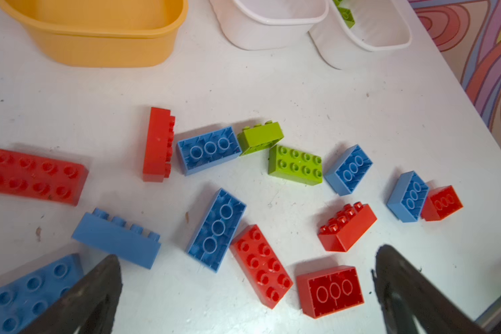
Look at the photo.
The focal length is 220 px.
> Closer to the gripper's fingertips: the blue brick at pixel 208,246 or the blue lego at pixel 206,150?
blue brick
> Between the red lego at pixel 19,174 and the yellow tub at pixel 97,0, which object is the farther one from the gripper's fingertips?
yellow tub
